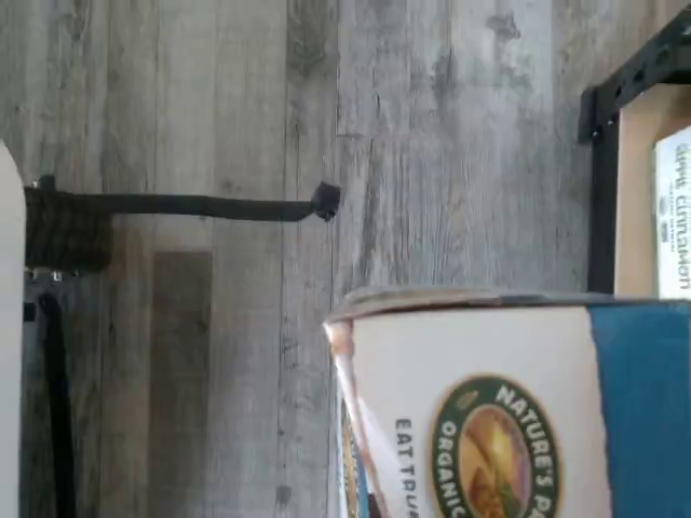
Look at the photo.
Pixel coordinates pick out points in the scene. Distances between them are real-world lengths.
Prompt: What is the distance between the spot at pixel x=667, y=67 and the spot at pixel x=296, y=314, measured point to point?
Response: approx. 358 mm

Prompt: camera distance: the spot at pixel x=126, y=168 less than the spot at pixel x=667, y=67? Yes or no?
Response: no

Prompt: How far does the spot at pixel x=112, y=469 sit from the spot at pixel x=217, y=482?
Response: approx. 99 mm

Prompt: Tell me how far into the scene the spot at pixel x=217, y=482 sits, measured from the camera.
Response: approx. 600 mm

Prompt: In the actual world, the spot at pixel x=243, y=390 is how far from the spot at pixel x=176, y=119?
Response: approx. 262 mm

Prompt: Say whether the spot at pixel x=112, y=469 is located less than 1500 mm from the camera that shot this. Yes or no?
Response: yes

